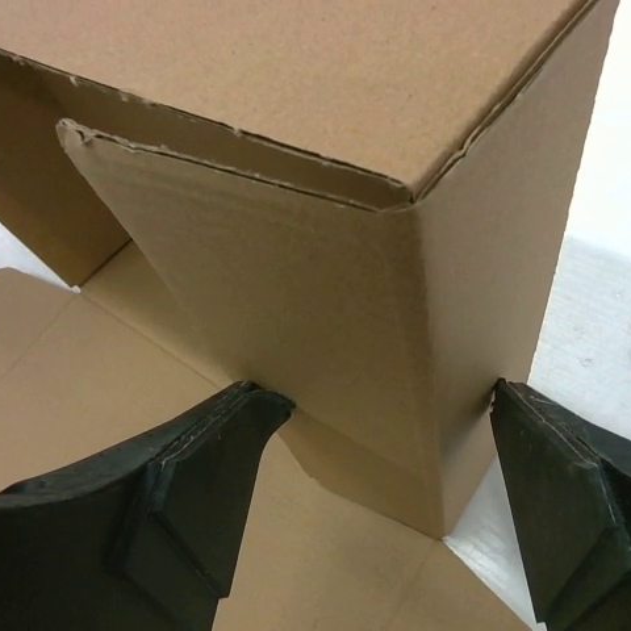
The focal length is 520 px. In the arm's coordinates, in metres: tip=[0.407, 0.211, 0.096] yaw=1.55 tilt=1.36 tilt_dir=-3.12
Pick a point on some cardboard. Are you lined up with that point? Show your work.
Cardboard: at (342, 183)
Spot straight below the gripper: (372, 378)
Gap right in the picture ≈ 0.013 m (as if seen from straight overhead; perspective puts the point's pixel left of the landing spot)
Gap up in the picture ≈ -0.011 m (as if seen from straight overhead; perspective puts the point's pixel above the landing spot)
Picture right, in the arm's axes = (cos(yaw), sin(yaw)) = (cos(1.55), sin(1.55)) = (0.021, 1.000)
Picture up, in the arm's axes = (-sin(yaw), cos(yaw)) = (-1.000, 0.021)
Move = gap right × picture right + gap up × picture up = 0.013 × (0.021, 1.000) + (-0.011) × (-1.000, 0.021) = (0.011, 0.013) m
Goal = tip + move = (0.407, 0.211) + (0.011, 0.013) = (0.418, 0.224) m
Distance to move = √(0.011² + 0.013²) = 0.017 m
Lined up (within 0.02 m)? 0.017 < 0.02, so yes
